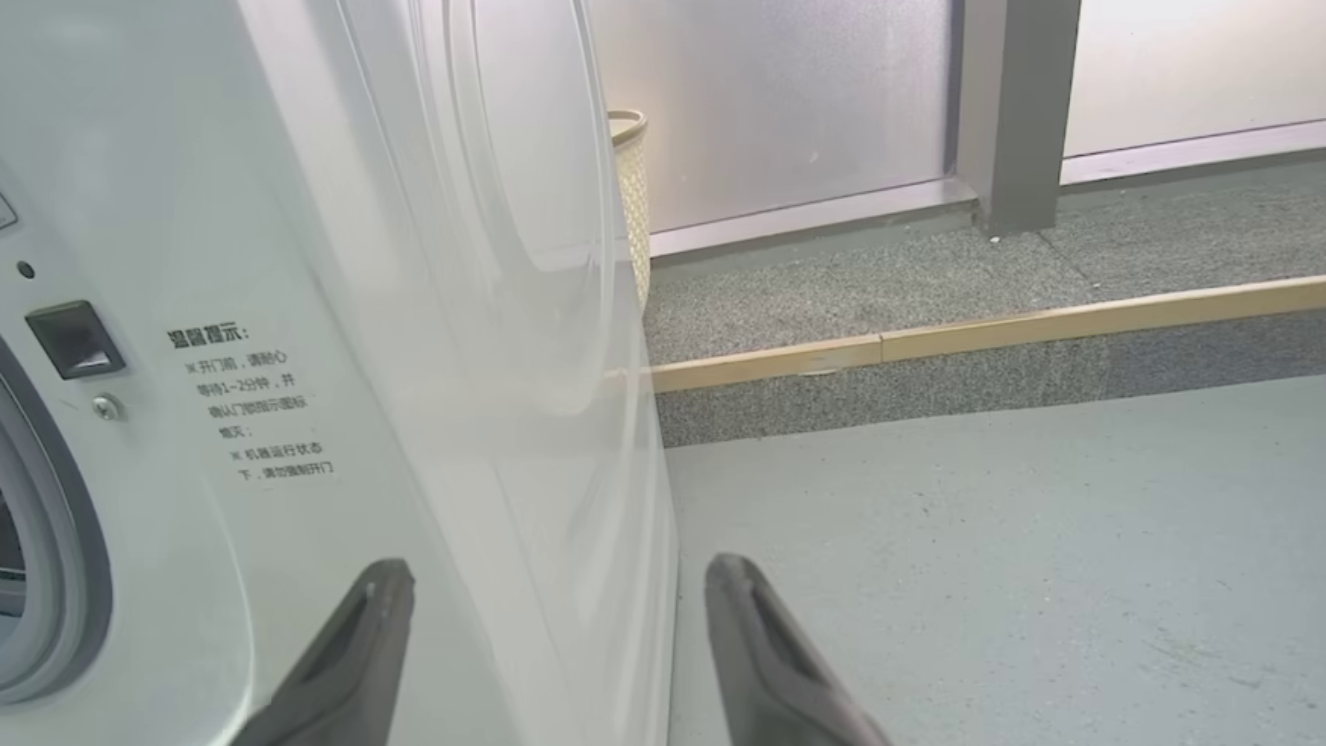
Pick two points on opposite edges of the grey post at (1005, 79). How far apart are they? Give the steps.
Real size: about 13.7 cm
Opposite edges: (957, 75), (1071, 85)
Size in pixels = sqrt((1071 - 957)^2 + (85 - 75)^2) = 114 px
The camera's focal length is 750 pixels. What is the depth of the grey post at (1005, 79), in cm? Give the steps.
Distance = focal length * real size / size in pixels = 750 * 13.7 / 114 = 90.1 cm
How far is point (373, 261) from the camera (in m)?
0.194
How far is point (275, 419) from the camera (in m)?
0.203
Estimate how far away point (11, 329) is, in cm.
22.4
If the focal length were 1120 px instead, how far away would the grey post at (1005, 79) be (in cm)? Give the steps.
Distance = focal length * real size / size in pixels = 1120 * 13.7 / 114 = 134.6 cm
